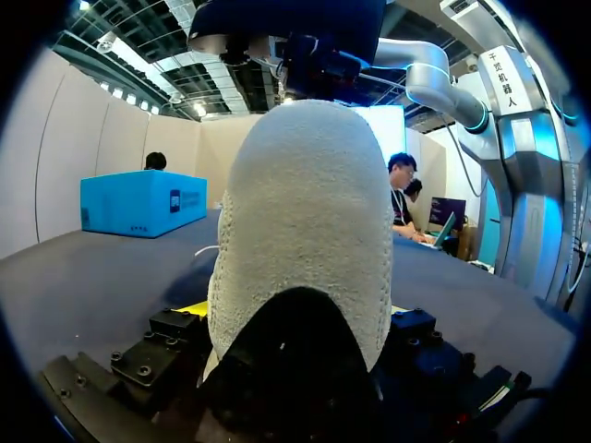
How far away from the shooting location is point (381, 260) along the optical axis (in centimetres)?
5.9

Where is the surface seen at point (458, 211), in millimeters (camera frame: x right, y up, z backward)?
(1944, 167, -1695)

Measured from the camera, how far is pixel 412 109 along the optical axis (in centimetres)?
298.7

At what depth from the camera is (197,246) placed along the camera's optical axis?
0.316 m

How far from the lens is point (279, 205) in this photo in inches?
2.27

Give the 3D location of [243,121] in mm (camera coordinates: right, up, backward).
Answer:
(-668, 1385, -2263)

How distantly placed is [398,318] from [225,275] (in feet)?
0.241

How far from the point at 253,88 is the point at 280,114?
18.183 feet

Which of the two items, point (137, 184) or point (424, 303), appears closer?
point (424, 303)

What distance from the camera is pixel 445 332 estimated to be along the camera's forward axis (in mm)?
110

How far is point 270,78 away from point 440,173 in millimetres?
4170

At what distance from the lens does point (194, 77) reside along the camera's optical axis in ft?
10.853

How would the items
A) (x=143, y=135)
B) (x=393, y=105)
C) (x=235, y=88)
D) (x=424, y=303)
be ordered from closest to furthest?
(x=424, y=303)
(x=393, y=105)
(x=143, y=135)
(x=235, y=88)

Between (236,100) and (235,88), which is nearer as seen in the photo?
(235,88)

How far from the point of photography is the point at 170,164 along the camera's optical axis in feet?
6.890

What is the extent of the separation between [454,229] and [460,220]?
0.178 meters

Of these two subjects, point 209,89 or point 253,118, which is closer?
point 253,118

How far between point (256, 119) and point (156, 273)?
2525mm

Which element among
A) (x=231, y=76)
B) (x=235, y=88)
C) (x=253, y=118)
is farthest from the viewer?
(x=235, y=88)

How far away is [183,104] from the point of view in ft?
13.753

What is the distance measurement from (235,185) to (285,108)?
0.034m

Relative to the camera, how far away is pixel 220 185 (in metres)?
2.437

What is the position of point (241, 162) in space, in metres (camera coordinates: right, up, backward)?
(-0.018, 0.022, -0.063)
